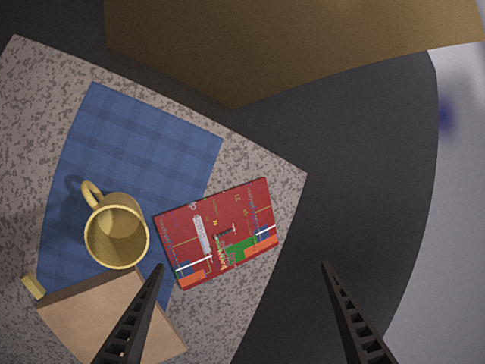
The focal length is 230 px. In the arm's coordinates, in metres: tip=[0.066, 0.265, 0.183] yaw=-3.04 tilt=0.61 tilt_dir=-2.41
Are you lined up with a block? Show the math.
Block: at (33, 285)
Where the gripper would land if lowered vertically: (165, 201)
Offset right in the image ~ -0.257 m
Offset up in the image ~ -0.120 m
Image right, in the arm's axes = (cos(yaw), sin(yaw)) = (cos(-3.04), sin(-3.04)) = (-0.995, -0.101)
Image up, in the arm's axes = (-sin(yaw), cos(yaw)) = (0.101, -0.995)
Move = offset right * image right + offset up * image up = -0.257 * (-0.995, -0.101) + (-0.120) * (0.101, -0.995) = (0.244, 0.145) m
New position = tip + move = (0.066, 0.265) + (0.244, 0.145) = (0.310, 0.410) m
Distance to move = sqrt(0.244**2 + 0.145**2) = 0.284 m
Lined up (within 0.02 m)? 0.284 >= 0.02, so no
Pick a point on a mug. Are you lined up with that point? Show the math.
Mug: at (114, 228)
Where the gripper would land if lowered vertically: (165, 201)
Offset right in the image ~ -0.089 m
Offset up in the image ~ -0.036 m
Image right, in the arm's axes = (cos(yaw), sin(yaw)) = (cos(-3.04), sin(-3.04)) = (-0.995, -0.101)
Image up, in the arm's axes = (-sin(yaw), cos(yaw)) = (0.101, -0.995)
Move = offset right * image right + offset up * image up = -0.089 * (-0.995, -0.101) + (-0.036) * (0.101, -0.995) = (0.085, 0.045) m
New position = tip + move = (0.066, 0.265) + (0.085, 0.045) = (0.151, 0.310) m
Distance to move = sqrt(0.085**2 + 0.045**2) = 0.096 m
Lined up (within 0.02 m)? 0.096 >= 0.02, so no
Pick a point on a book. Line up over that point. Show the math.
Book: at (216, 218)
Where the gripper would land if lowered vertically: (165, 201)
Offset right in the image ~ 0.087 m
Offset up in the image ~ -0.037 m
Image right, in the arm's axes = (cos(yaw), sin(yaw)) = (cos(-3.04), sin(-3.04)) = (-0.995, -0.101)
Image up, in the arm's axes = (-sin(yaw), cos(yaw)) = (0.101, -0.995)
Move = offset right * image right + offset up * image up = 0.087 * (-0.995, -0.101) + (-0.037) * (0.101, -0.995) = (-0.090, 0.028) m
New position = tip + move = (0.066, 0.265) + (-0.090, 0.028) = (-0.024, 0.293) m
Distance to move = sqrt((-0.090)**2 + 0.028**2) = 0.094 m
Lined up to begin with (within 0.02 m)? 0.094 >= 0.02, so no
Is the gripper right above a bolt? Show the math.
Bolt: at (222, 233)
Where the gripper would land if lowered vertically: (165, 201)
Offset right in the image ~ 0.094 m
Offset up in the image ~ -0.066 m
Image right, in the arm's axes = (cos(yaw), sin(yaw)) = (cos(-3.04), sin(-3.04)) = (-0.995, -0.101)
Image up, in the arm's axes = (-sin(yaw), cos(yaw)) = (0.101, -0.995)
Move = offset right * image right + offset up * image up = 0.094 * (-0.995, -0.101) + (-0.066) * (0.101, -0.995) = (-0.100, 0.056) m
New position = tip + move = (0.066, 0.265) + (-0.100, 0.056) = (-0.034, 0.321) m
Distance to move = sqrt((-0.100)**2 + 0.056**2) = 0.115 m
Lined up (within 0.02 m)? 0.115 >= 0.02, so no
